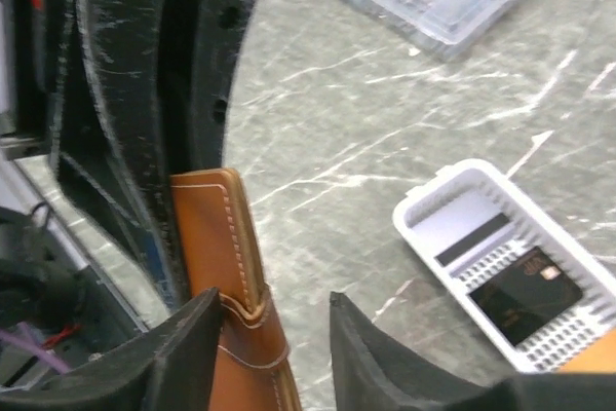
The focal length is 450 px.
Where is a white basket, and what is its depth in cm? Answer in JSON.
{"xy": [446, 208], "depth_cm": 42.9}
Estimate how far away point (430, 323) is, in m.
0.405
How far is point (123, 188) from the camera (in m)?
0.170
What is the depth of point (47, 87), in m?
0.145
